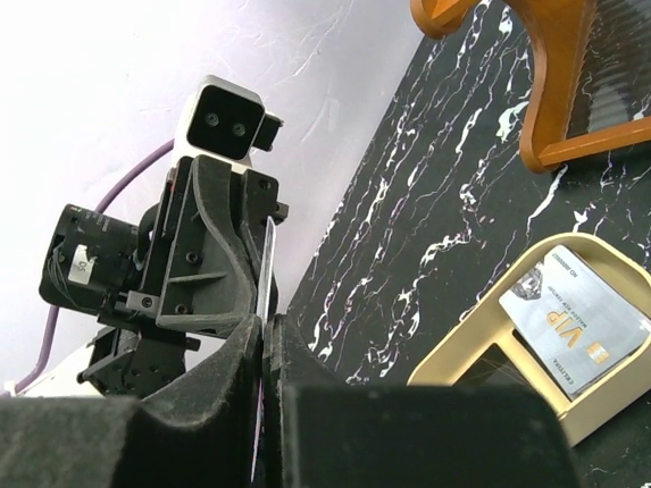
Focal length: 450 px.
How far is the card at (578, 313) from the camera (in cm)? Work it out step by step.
Physical size ≈ 5.7 cm
Edge pixels: (535, 354), (608, 286)
Size in pixels = √((608 − 535)² + (354 − 286)²) = 100 px
Depth = focal length × physical size ÷ size in pixels = 450 × 5.7 ÷ 100 = 25.6 cm
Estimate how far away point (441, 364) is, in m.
0.358
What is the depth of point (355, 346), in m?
0.518
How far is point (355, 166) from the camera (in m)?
0.705
